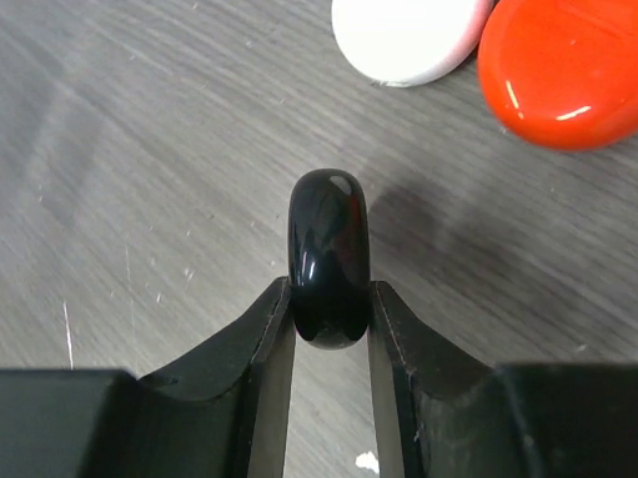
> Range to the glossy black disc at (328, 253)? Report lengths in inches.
It's roughly 4.6 inches from the lens.
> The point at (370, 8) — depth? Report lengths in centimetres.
It's 14.7 centimetres away.
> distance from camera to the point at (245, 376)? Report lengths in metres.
Maybe 0.078 metres.
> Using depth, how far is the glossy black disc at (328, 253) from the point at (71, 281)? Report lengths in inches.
Around 7.6 inches.
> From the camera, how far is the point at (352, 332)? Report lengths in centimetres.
Looks like 12.2 centimetres.
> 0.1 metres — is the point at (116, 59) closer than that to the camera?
no
